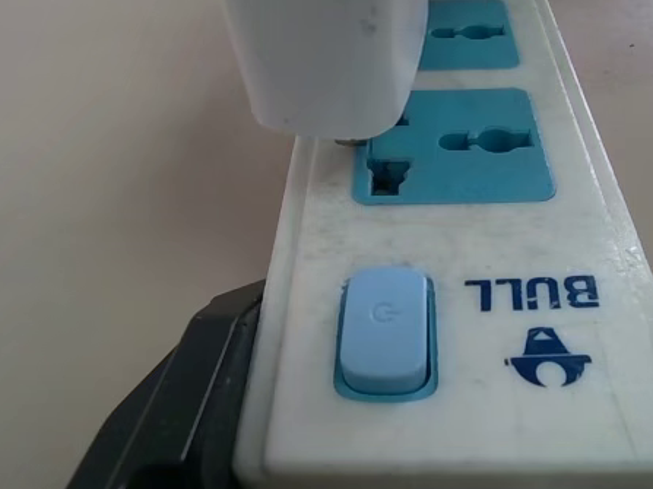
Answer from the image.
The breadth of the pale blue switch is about 11 mm.
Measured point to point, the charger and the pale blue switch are 40 mm apart.
